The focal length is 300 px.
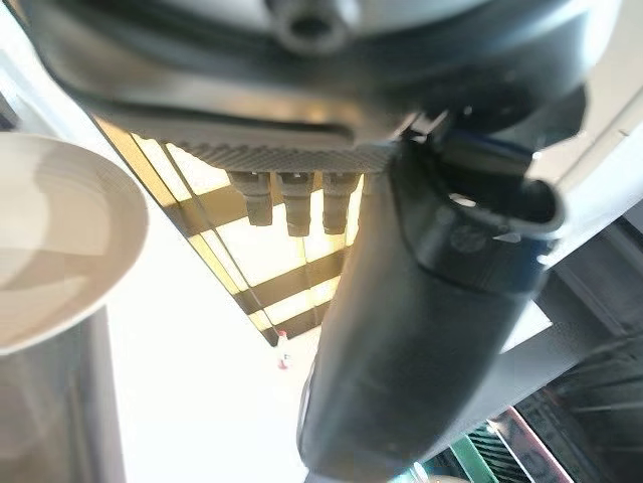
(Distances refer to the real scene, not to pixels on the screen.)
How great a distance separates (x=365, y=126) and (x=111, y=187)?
0.978 feet

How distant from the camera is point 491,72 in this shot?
0.04 m

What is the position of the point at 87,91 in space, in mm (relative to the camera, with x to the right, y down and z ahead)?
(-40, -27, 49)

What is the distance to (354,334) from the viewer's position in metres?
0.07

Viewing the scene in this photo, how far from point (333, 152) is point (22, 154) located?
33.1 cm

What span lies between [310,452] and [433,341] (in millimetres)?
74

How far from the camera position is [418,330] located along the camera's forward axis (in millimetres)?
62

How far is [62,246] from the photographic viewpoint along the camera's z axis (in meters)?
0.23

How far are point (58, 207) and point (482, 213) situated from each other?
0.32 m

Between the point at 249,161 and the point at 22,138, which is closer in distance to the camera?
the point at 249,161

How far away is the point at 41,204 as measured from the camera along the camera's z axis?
0.25 m

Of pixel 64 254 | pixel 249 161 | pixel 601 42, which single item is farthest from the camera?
pixel 64 254

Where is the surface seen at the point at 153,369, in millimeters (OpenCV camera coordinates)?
(-180, 113, 303)

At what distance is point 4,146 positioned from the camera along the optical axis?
0.25m

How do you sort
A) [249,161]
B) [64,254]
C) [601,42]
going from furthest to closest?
[64,254] > [249,161] > [601,42]

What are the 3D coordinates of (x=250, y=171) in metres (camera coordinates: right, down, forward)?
(-0.024, -0.023, 0.085)

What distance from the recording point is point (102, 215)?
253mm

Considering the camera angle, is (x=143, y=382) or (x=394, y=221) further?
(x=143, y=382)

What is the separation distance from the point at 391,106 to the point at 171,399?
0.36 m

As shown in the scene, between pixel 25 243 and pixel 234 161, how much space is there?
255 millimetres

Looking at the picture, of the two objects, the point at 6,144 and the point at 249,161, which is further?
the point at 6,144

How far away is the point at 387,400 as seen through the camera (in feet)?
0.25

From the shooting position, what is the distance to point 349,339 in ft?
0.24
